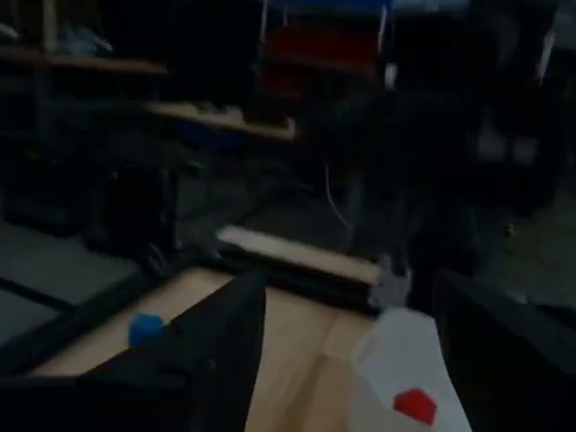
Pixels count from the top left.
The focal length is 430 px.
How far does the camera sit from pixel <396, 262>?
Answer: 0.73 m.
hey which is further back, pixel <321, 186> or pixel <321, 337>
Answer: Pixel <321, 186>.
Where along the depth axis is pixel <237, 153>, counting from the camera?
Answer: 3.89 m.
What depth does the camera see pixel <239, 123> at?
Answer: 2.84 m.
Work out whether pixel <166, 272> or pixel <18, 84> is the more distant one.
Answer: Pixel <18, 84>.
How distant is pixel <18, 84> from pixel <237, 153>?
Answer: 1.68 m.
